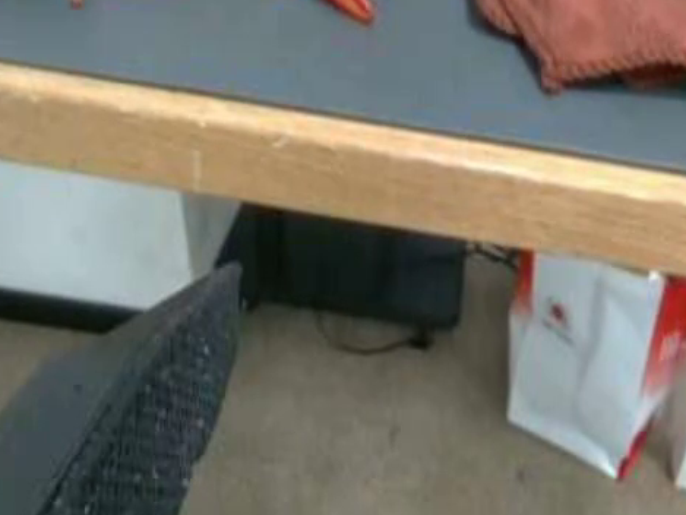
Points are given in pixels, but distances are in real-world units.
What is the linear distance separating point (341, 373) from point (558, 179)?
105.4 cm

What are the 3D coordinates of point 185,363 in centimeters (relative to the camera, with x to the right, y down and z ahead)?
(-2.1, 1.1, 10.1)

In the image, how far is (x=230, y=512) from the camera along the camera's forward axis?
112.2 centimetres

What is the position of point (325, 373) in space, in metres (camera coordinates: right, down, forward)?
(-0.025, 0.153, 1.259)

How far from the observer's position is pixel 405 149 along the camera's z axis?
0.228 m

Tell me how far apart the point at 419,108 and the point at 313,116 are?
3.5 cm

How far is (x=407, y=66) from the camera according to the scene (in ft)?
0.855

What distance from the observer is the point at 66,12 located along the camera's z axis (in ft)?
0.928

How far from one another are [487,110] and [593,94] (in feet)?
0.135

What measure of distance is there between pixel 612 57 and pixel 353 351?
105.5 cm

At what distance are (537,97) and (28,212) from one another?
3.709 feet

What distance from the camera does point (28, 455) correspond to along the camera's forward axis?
80 millimetres

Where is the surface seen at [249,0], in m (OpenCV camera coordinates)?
(-0.035, -0.076, 0.293)

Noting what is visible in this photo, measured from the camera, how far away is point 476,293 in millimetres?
1348

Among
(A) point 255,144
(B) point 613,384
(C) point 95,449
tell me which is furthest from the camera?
(B) point 613,384

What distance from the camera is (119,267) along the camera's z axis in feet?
4.091

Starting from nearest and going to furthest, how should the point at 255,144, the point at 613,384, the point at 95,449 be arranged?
the point at 95,449, the point at 255,144, the point at 613,384

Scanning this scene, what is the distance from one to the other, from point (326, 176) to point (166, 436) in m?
0.146

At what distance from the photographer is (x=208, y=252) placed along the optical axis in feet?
4.176

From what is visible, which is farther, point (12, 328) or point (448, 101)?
point (12, 328)

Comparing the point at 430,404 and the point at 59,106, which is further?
the point at 430,404

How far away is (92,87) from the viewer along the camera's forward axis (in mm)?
251
